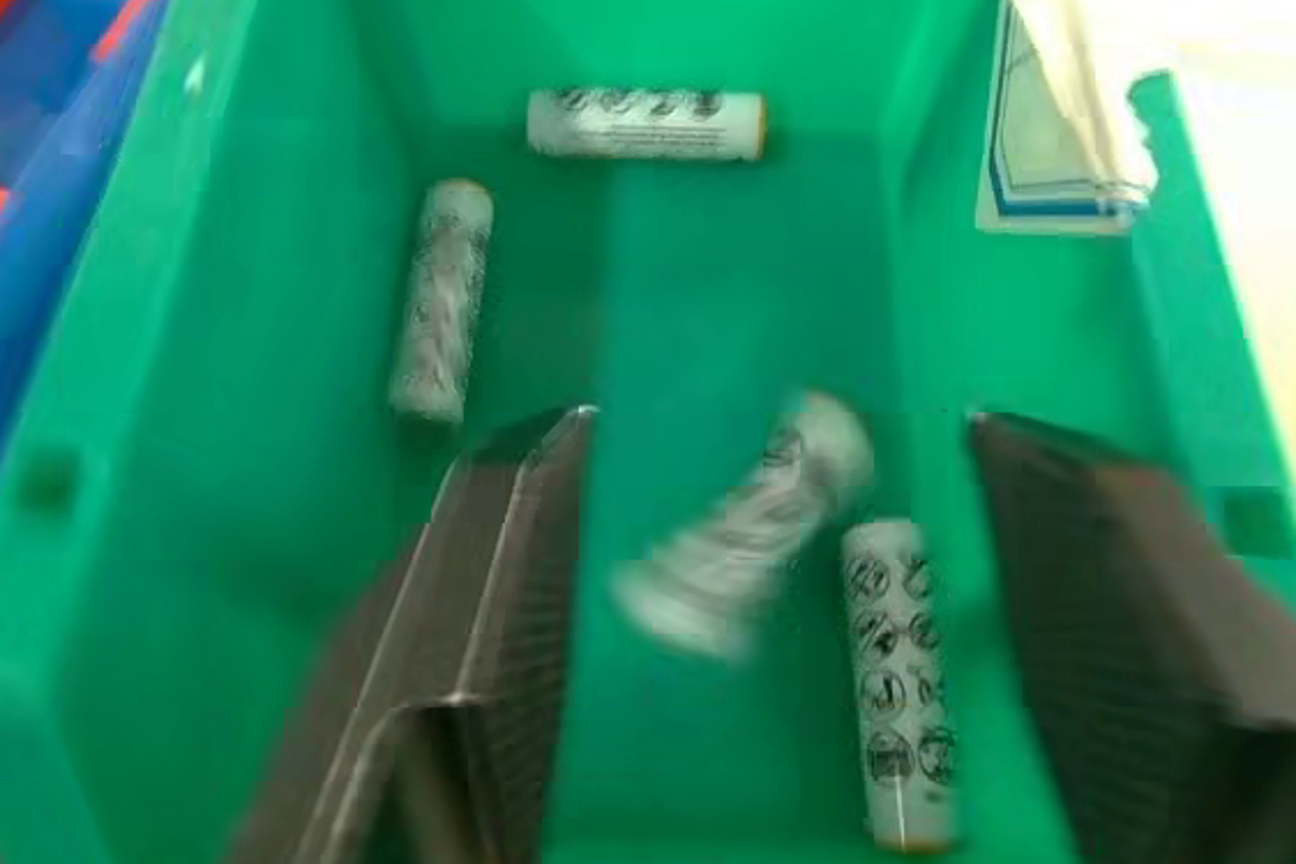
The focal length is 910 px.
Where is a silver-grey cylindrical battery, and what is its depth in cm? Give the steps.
Pixel: (907, 733)
Endpoints: (885, 522), (918, 852)
Span in the image = √((918 − 885)² + (852 − 522)²) = 332 px
Real span ≈ 5.6 cm
Depth = focal length × real span / span in the image = 910 × 5.6 / 332 = 15.3 cm
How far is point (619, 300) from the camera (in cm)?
21.7
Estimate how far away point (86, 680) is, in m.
0.087
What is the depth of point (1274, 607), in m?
0.063
